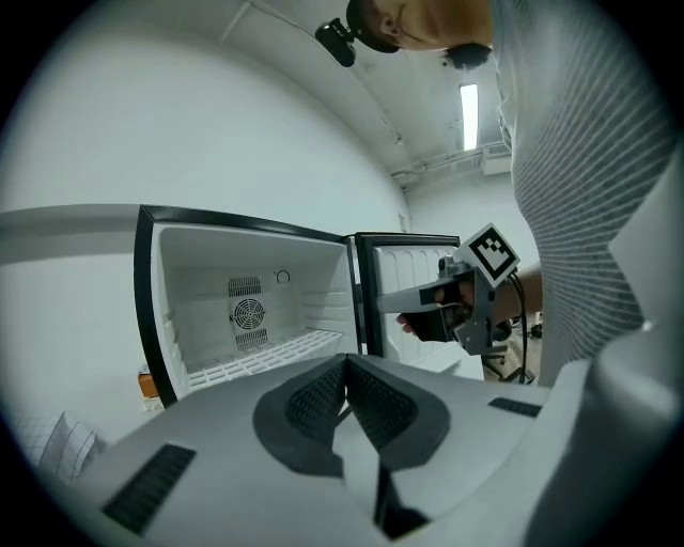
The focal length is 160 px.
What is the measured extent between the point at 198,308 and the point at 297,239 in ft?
0.919

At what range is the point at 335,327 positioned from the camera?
16.97 inches

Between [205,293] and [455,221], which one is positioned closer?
[205,293]

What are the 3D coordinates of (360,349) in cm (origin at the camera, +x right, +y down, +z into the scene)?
(5.2, 20.1, 39.2)

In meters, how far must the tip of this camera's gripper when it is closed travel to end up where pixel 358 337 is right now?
0.305

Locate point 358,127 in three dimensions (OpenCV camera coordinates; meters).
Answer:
(0.238, -1.932, 1.723)

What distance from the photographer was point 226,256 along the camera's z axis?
0.938 ft

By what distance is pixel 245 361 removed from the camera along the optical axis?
0.987 feet

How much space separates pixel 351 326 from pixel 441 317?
0.255 metres

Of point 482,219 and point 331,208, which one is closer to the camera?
point 331,208

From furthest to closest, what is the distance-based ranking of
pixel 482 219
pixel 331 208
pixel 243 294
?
1. pixel 482 219
2. pixel 331 208
3. pixel 243 294

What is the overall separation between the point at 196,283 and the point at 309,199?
91.2 centimetres

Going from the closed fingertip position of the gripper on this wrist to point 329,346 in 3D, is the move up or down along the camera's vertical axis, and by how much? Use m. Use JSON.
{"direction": "down", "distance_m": 0.136}

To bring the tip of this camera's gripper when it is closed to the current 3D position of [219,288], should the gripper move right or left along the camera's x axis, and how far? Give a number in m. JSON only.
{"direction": "left", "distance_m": 0.301}

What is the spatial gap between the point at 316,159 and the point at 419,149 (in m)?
2.161

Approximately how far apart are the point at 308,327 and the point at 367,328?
214 millimetres

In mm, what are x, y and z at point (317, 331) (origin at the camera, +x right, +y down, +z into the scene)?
(-68, 178, 462)

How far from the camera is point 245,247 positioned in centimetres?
26.3

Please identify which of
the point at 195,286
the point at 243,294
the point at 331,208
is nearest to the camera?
the point at 195,286

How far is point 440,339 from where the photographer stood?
18.5 centimetres

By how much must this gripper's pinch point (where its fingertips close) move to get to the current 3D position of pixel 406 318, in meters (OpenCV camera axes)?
(0.081, 0.010, 0.095)

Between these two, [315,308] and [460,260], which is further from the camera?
[315,308]

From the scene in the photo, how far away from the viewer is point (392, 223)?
2.352 m

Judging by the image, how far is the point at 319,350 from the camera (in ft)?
1.175

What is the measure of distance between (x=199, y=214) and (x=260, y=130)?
103.2 centimetres

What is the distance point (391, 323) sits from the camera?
38.5 centimetres

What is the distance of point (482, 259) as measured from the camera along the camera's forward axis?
0.467 feet
